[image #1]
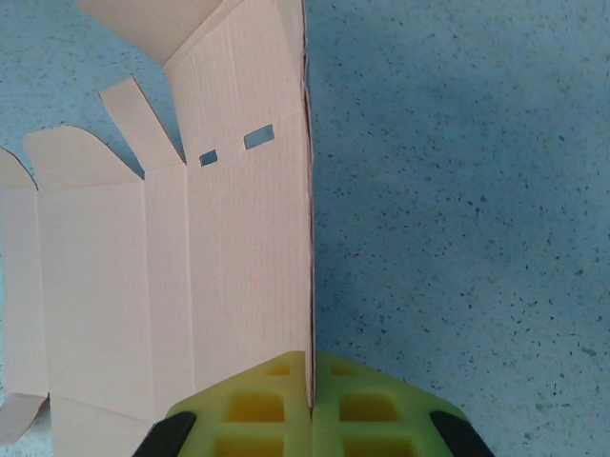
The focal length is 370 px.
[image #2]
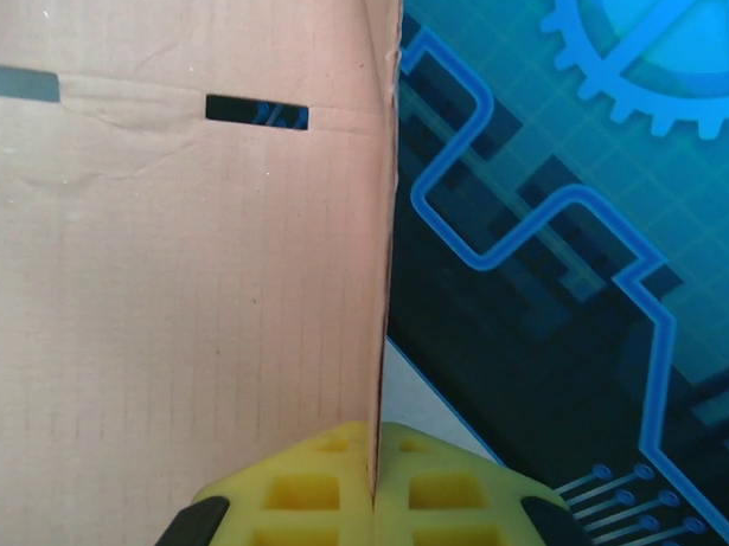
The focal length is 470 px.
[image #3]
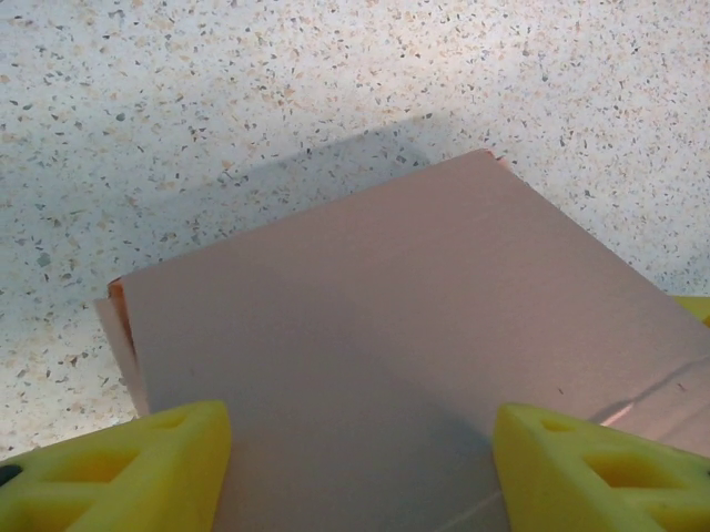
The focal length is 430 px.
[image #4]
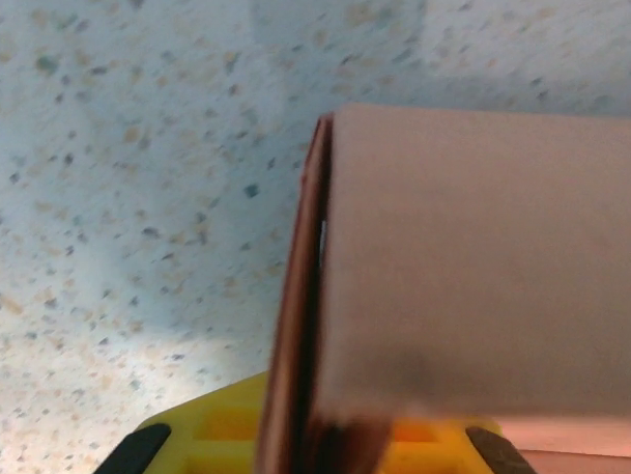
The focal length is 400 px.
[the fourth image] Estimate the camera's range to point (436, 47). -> 71 millimetres
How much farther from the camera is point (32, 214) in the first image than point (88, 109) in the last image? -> 159 millimetres
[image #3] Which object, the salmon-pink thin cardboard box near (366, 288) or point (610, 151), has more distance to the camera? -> Point (610, 151)
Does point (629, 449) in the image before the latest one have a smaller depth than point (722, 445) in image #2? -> Yes
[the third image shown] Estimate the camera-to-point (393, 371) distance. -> 108 millimetres
